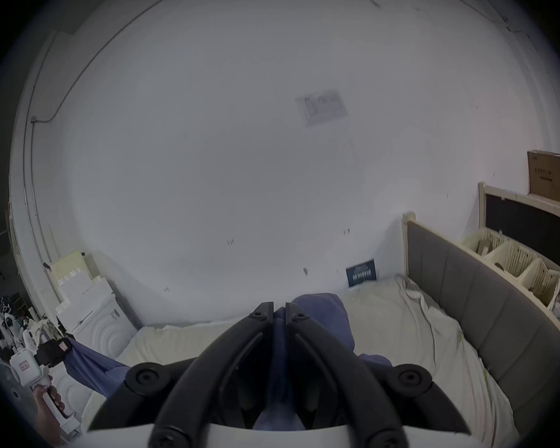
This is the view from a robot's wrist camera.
Q1. Which has the larger distance to the camera, pixel x=281, y=168 or pixel x=199, y=276?
A1. pixel x=199, y=276

Q2. How far off is pixel x=326, y=223 from whoever took this picture, in centimetres? A rough figure will do. Spell it out.
A2. ninety-two centimetres

Q3. Give the depth of pixel x=149, y=199 relative to the camera. Report lengths in centimetres. A rough figure will do. Spell it out.
A3. ninety-three centimetres

Q4. I'd like the distance from the camera to pixel x=273, y=289. Report lengths in centimetres. A rough figure will do. Spell it out.
A4. one hundred three centimetres

Q5. I'd like to know which is nearer the camera: pixel x=423, y=200 or pixel x=166, y=283.
A5. pixel x=423, y=200

Q6. Could you work out the distance between pixel x=423, y=200 and pixel x=199, y=276, in centimetres? A rough figure will do. Spell it out.
A6. one hundred forty-five centimetres

